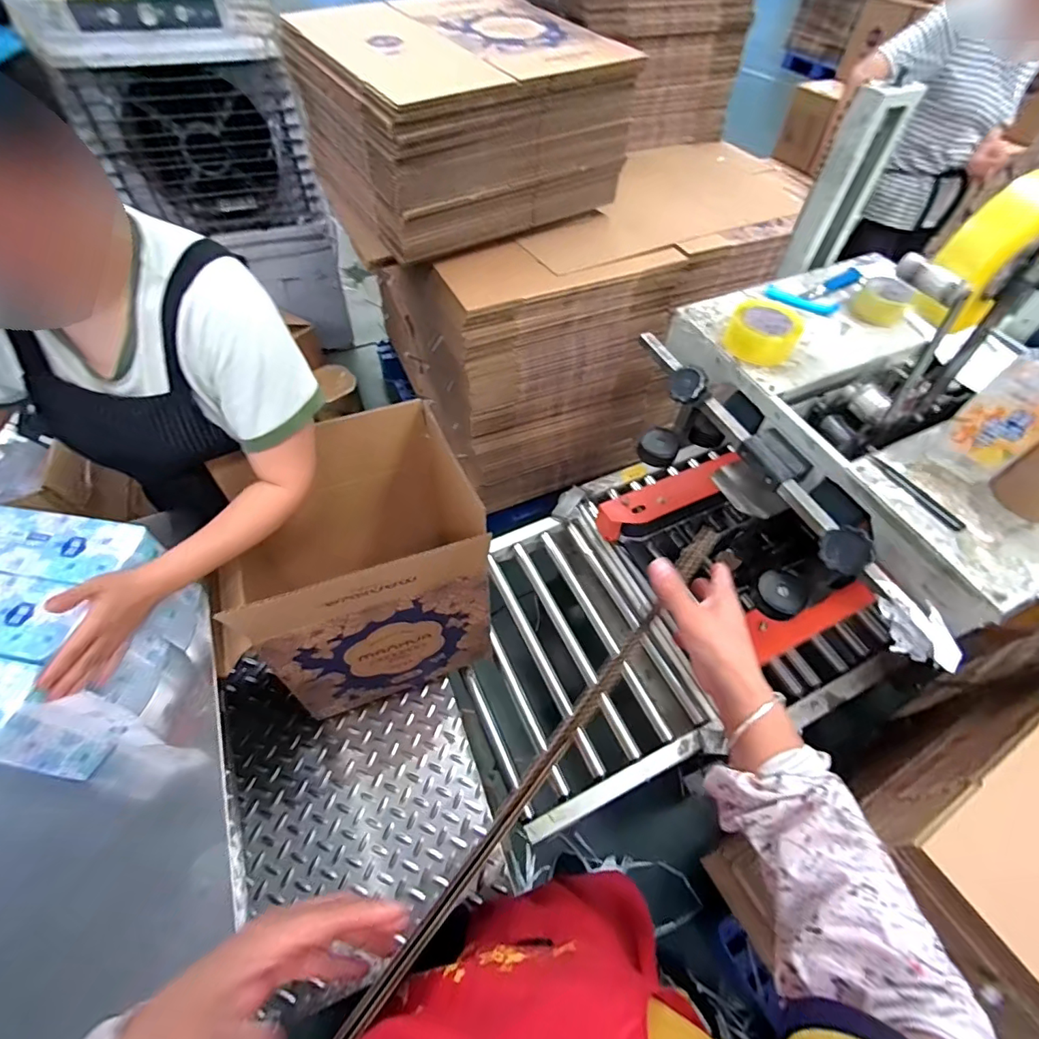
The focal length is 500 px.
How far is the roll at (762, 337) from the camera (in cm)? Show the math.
Opposite edges: (729, 317), (794, 350)
Physical span ≈ 12.8 cm
Span in the image = √((794 - 729)² + (350 - 317)²) = 73 px
Distance = focal length × physical span / span in the image = 500 × 12.8 / 73 = 87.7 cm
